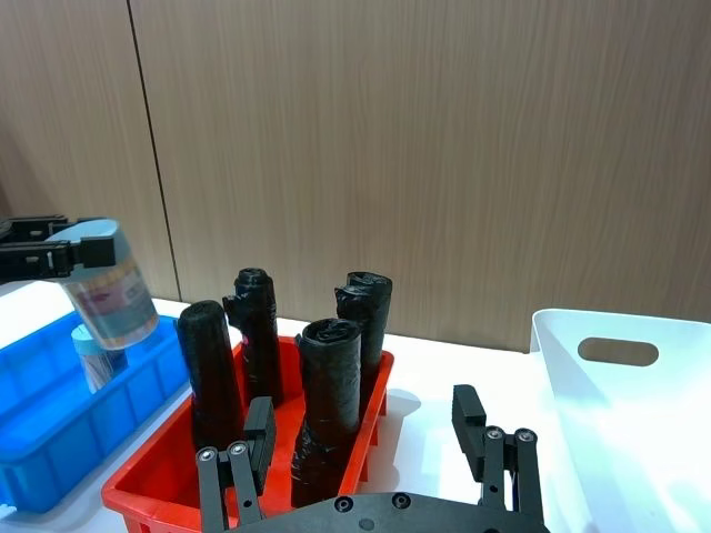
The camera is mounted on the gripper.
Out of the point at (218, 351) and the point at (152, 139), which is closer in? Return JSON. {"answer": "point at (218, 351)"}
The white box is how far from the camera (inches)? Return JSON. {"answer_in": 18.6}
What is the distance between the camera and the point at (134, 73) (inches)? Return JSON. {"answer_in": 24.9}
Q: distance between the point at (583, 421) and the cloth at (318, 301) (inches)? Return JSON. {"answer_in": null}
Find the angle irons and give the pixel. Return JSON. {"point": null}
